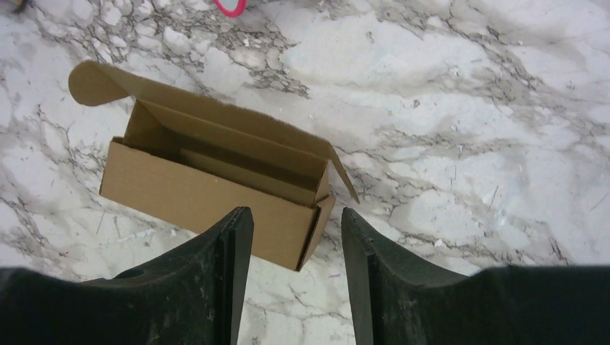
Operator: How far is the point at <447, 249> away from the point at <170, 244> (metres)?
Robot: The point at <447, 249> and the point at <170, 244> sit about 0.290 metres from each other.
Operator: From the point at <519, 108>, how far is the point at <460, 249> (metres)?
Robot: The 3D distance between the point at <519, 108> and the point at <460, 249> comes to 0.138 metres.
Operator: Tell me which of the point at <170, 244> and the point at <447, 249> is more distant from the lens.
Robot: Of the point at <170, 244> and the point at <447, 249>, the one with the larger depth is the point at <170, 244>.
